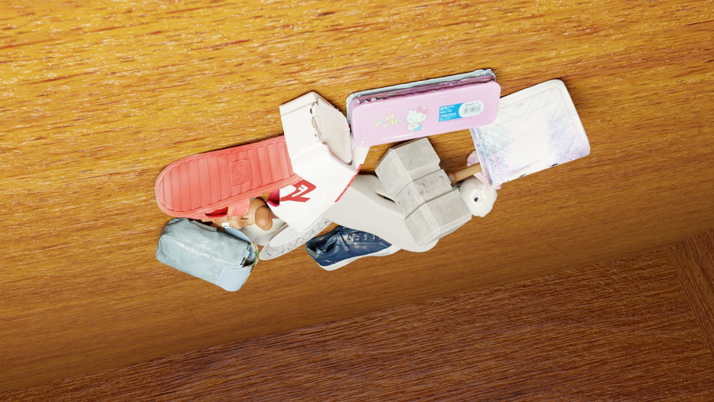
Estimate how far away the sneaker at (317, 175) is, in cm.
81.6
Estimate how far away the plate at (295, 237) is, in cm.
104.1
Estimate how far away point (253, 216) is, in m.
0.92
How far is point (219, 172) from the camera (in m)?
0.73
